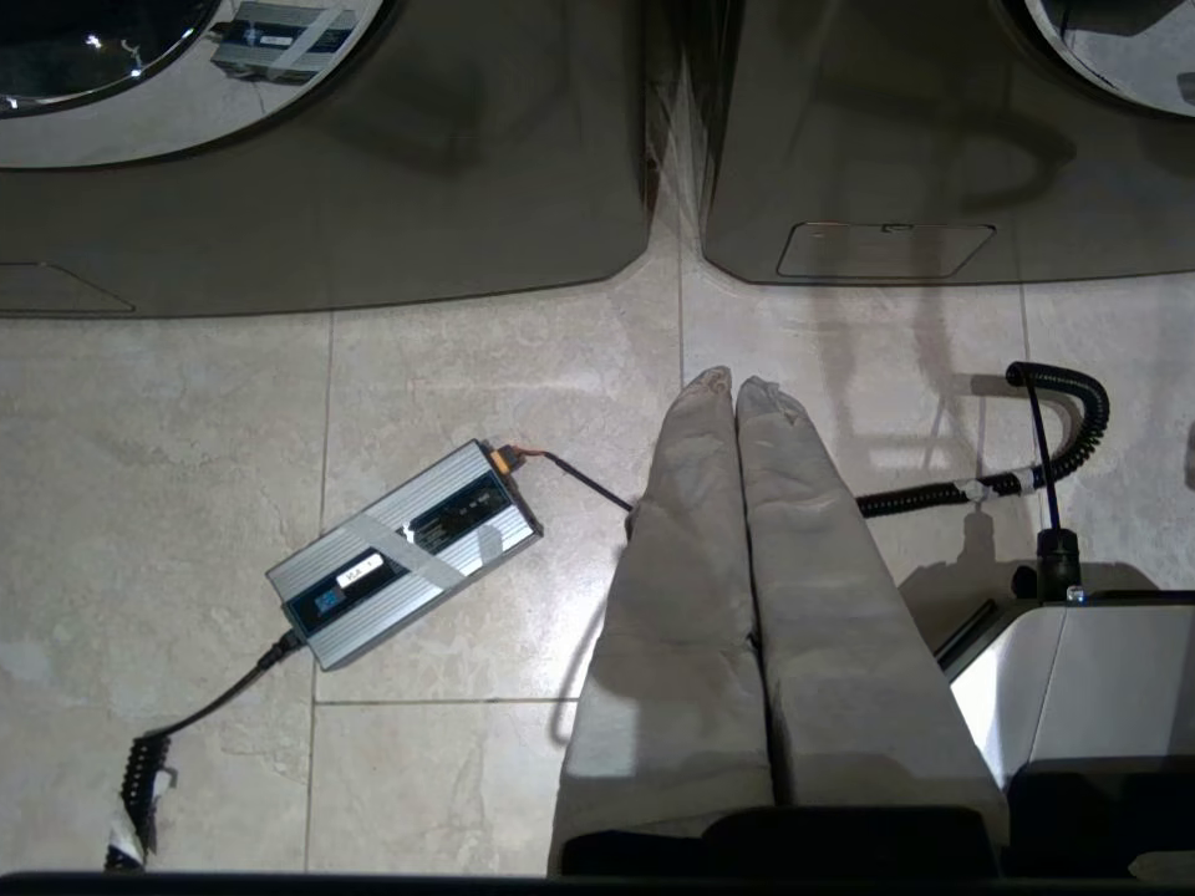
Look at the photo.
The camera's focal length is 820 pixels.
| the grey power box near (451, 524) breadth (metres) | 0.101 |
